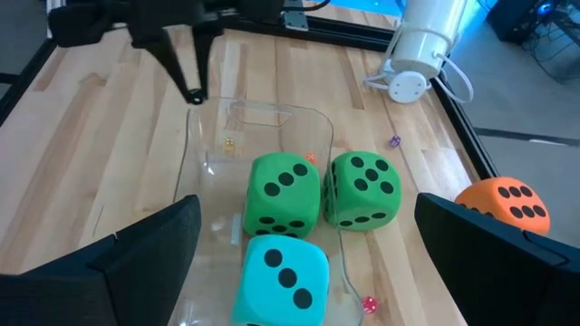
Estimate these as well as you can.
How far ahead along the tool axis is the teal die at [285, 282] from the TCP?
Answer: 11 cm.
Operator here: in the gripper camera, should I jog up or down to aim at the teal die at [285, 282]?
Answer: Down.
Give the along-axis distance from the fingertip plane to the green die at [283, 205].
Answer: 17 cm.
hmm, the green die at [283, 205]... left of my hand or right?
Answer: Left.
gripper to the teal die at [285, 282]: go left or go right?
Answer: Left.
